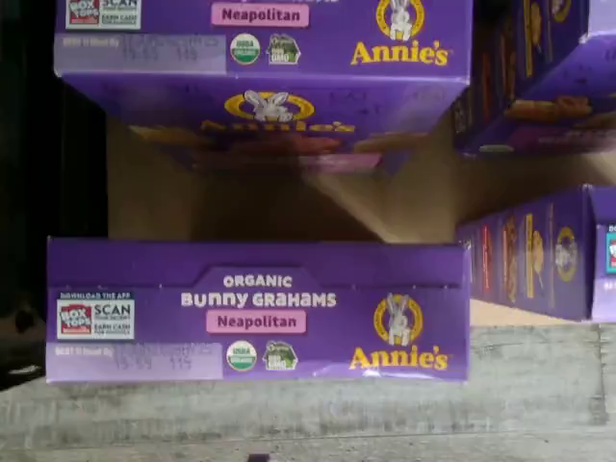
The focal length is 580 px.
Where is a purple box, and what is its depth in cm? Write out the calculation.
Location: (141, 310)
Opposite edges: (48, 310), (468, 316)
Size in pixels = sqrt((468 - 48)^2 + (316 - 310)^2) = 420 px
Real size: about 13.5 cm
Distance = focal length * real size / size in pixels = 580 * 13.5 / 420 = 18.6 cm
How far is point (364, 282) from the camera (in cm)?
18.6
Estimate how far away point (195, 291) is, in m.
0.186
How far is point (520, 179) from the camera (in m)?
0.388
